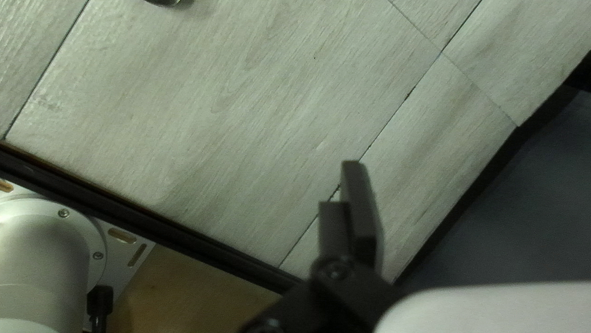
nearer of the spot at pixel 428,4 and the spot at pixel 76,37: The spot at pixel 76,37.
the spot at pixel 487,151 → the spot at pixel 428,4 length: 0.206 m.
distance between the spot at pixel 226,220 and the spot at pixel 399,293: 0.426 m.
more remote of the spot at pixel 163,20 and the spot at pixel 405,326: The spot at pixel 163,20.
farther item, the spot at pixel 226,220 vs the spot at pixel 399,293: The spot at pixel 226,220.
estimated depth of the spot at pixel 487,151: 0.586 m.
